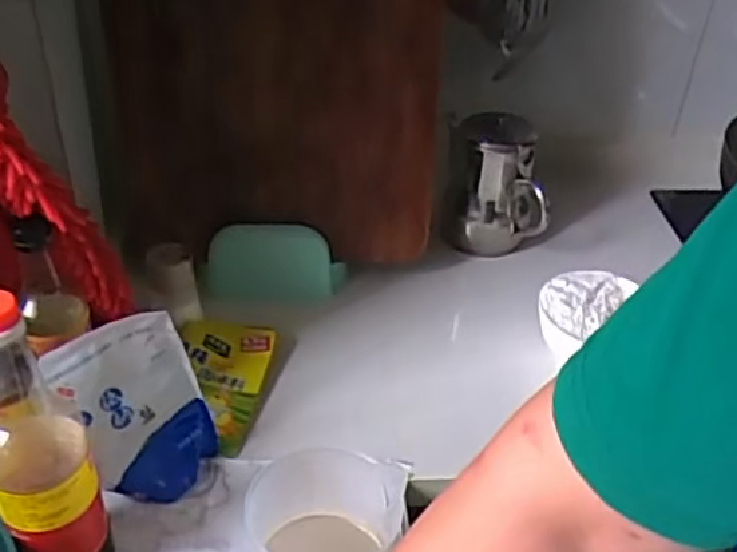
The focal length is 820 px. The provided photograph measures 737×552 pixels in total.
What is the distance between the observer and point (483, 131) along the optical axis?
103.7 centimetres

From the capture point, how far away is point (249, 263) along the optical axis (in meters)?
1.005

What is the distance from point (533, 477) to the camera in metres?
0.346

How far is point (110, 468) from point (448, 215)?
24.12 inches

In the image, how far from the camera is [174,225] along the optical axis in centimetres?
97.4

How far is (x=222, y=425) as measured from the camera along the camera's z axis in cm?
80.4

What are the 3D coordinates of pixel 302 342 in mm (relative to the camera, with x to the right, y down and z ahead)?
(-75, 76, 927)

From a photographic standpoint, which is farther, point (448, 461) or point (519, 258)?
point (519, 258)

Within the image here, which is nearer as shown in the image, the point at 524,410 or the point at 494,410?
the point at 524,410

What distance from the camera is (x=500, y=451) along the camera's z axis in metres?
0.363

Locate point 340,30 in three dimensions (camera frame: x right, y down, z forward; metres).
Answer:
(-0.036, -0.317, 1.057)

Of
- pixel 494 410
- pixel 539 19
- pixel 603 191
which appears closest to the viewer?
pixel 494 410

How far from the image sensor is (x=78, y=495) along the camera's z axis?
60.5cm

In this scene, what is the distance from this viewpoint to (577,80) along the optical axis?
132.8cm

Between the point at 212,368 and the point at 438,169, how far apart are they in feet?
1.369

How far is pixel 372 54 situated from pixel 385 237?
26.5 cm

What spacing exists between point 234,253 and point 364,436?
293 millimetres

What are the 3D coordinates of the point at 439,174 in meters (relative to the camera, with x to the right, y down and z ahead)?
(0.094, -0.135, 1.091)

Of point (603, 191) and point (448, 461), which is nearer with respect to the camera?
point (448, 461)

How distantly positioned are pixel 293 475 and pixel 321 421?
0.720ft

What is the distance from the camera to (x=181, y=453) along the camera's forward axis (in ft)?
2.460

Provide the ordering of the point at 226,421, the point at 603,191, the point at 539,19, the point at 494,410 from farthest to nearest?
the point at 603,191
the point at 539,19
the point at 494,410
the point at 226,421

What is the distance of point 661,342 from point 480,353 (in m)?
0.638
